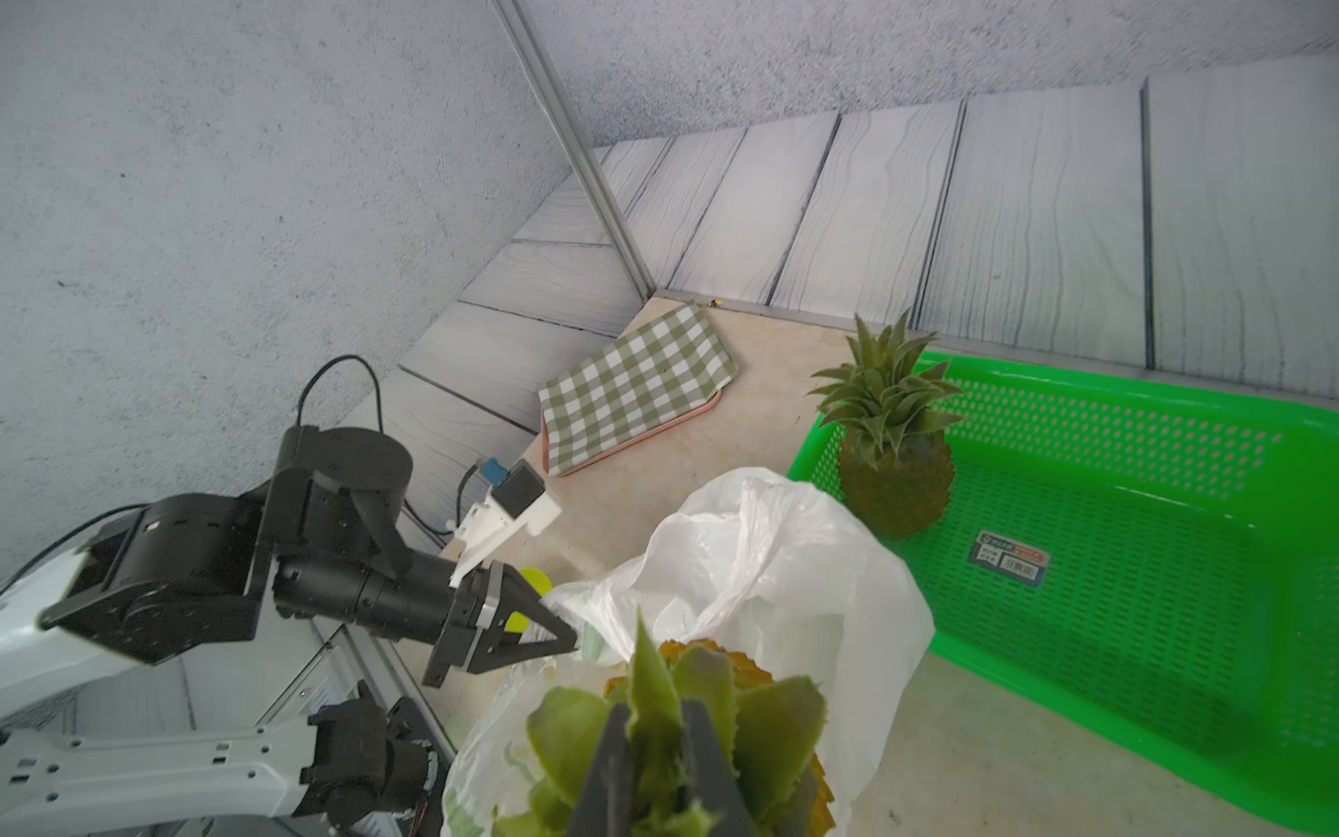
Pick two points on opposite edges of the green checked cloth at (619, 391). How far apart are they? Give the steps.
Real size: about 31.1 cm
Opposite edges: (545, 427), (720, 342)
Apparent size = sqrt((720 - 545)^2 + (427 - 342)^2) = 195 px
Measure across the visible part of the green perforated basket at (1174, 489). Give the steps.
Real size: about 25.7 cm
Opposite edges: (1107, 736), (1159, 384)
Apparent size = sqrt((1159 - 1107)^2 + (736 - 384)^2) = 356 px
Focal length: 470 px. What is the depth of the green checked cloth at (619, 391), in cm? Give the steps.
Distance = focal length * real size / apparent size = 470 * 31.1 / 195 = 75.0 cm
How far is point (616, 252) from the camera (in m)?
0.867
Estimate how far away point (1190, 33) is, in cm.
33.4
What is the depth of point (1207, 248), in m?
0.398
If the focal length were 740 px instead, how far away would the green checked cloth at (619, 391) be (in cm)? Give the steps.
Distance = focal length * real size / apparent size = 740 * 31.1 / 195 = 118.0 cm
